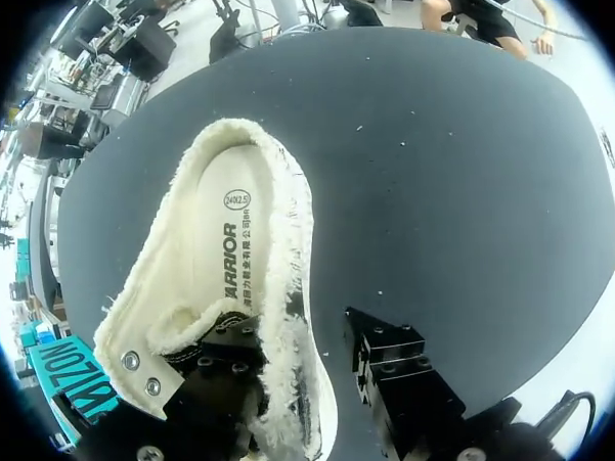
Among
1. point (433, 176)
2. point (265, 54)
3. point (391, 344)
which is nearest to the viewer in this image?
point (391, 344)

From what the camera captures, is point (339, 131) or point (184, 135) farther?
point (184, 135)

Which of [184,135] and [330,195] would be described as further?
[184,135]

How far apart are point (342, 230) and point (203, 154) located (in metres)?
0.092

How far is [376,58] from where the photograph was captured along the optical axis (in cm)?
13.5

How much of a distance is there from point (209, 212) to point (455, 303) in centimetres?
16.4

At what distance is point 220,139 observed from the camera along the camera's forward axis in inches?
3.81

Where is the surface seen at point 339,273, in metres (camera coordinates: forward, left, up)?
(0.131, -0.020, -0.027)

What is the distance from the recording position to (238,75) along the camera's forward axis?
155 mm

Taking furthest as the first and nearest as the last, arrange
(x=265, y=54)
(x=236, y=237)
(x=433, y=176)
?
(x=265, y=54) > (x=433, y=176) > (x=236, y=237)

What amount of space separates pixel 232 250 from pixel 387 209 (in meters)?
0.094

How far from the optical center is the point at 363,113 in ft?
0.441

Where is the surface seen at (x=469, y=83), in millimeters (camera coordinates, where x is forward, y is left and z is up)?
(120, -147, 136)

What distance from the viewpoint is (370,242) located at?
0.129 metres

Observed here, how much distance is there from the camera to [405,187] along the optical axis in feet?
0.418

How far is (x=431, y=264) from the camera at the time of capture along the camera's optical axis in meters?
0.122

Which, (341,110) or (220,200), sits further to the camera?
(341,110)

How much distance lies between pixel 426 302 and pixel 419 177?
0.082 metres

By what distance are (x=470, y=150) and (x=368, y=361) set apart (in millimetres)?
156

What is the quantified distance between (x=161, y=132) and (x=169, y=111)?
25 mm

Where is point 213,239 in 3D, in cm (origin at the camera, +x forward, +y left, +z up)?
(10.4, 4.8, -0.5)

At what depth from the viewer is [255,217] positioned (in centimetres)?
10.1

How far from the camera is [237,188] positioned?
0.102 m
